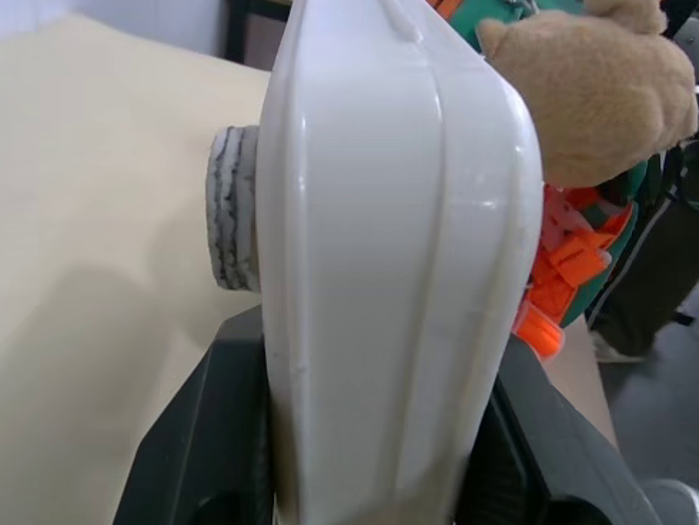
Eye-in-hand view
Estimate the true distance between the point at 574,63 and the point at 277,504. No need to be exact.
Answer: about 7 inches
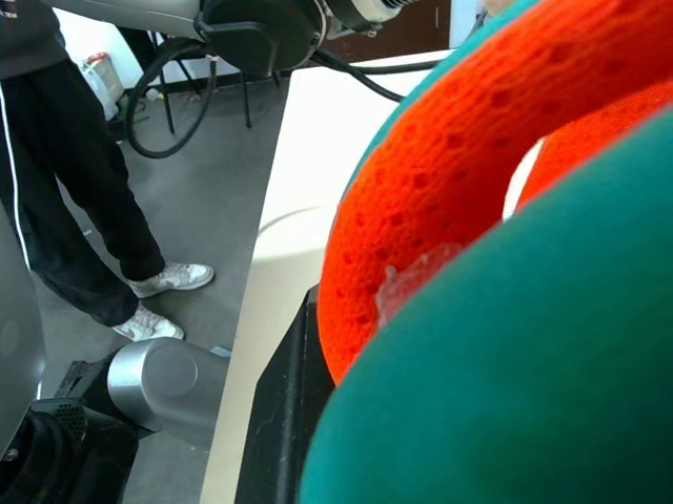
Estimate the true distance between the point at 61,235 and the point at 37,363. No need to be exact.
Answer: about 33 inches
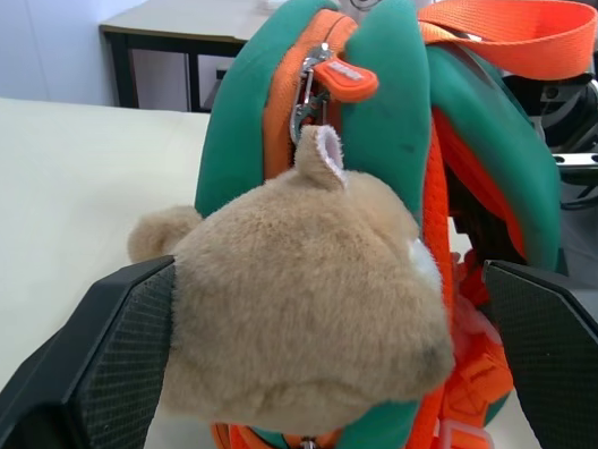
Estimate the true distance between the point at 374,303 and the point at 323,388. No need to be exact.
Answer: about 1 inch
